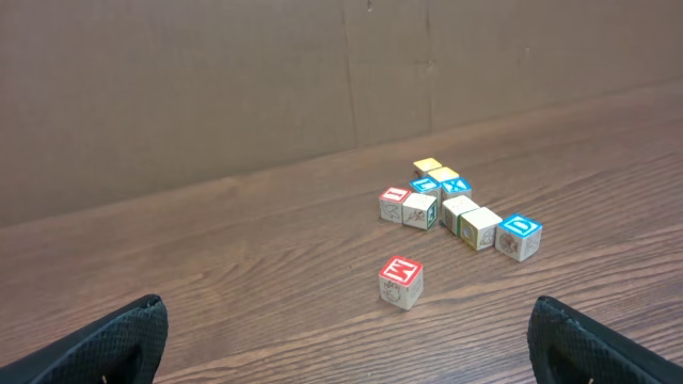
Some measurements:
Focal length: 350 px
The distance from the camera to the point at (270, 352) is 29 centimeters.
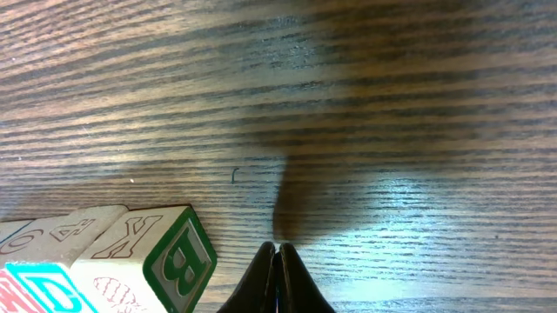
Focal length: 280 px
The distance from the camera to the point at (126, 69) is 8 centimeters.
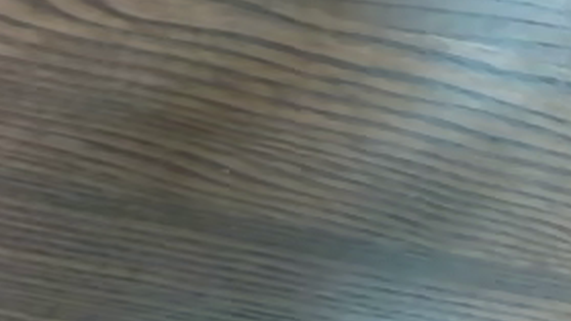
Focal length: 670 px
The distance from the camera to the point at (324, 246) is 23 centimeters.
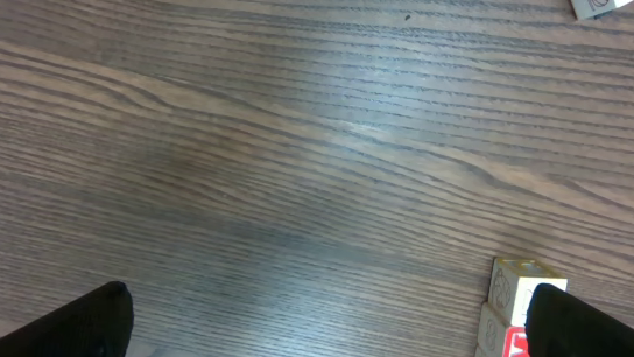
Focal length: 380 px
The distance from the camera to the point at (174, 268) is 23 centimeters.
